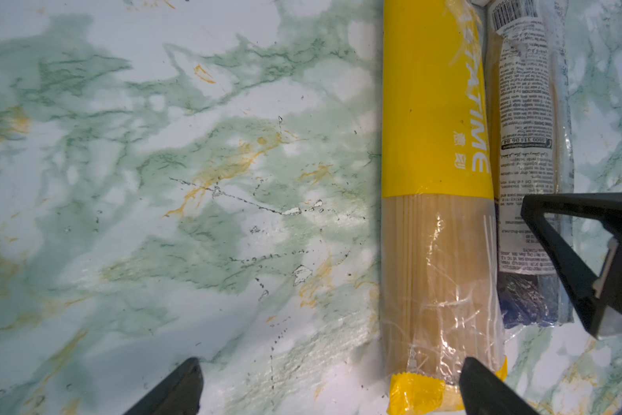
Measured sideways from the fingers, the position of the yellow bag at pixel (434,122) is 6.5 centimeters right.
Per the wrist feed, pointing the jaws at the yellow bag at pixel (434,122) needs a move up.
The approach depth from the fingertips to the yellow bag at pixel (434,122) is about 10.6 centimeters.
